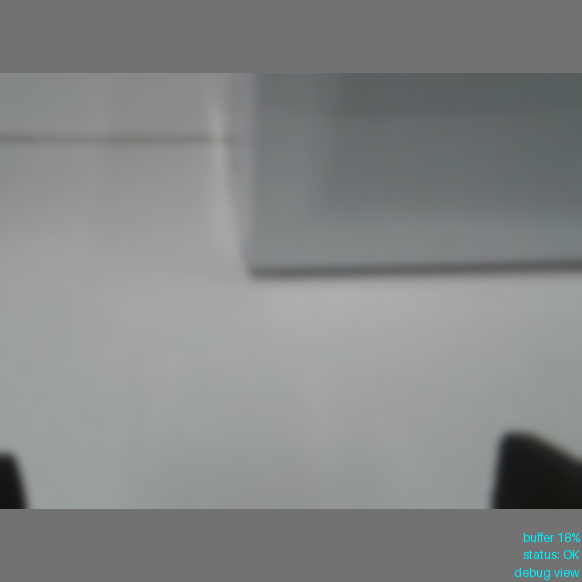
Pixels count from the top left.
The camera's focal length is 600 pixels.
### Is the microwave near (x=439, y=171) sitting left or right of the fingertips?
Right

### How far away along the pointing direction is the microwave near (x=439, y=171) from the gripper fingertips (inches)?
About 15.0 inches

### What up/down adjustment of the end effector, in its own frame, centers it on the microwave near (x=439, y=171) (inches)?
Up: 1.1 inches

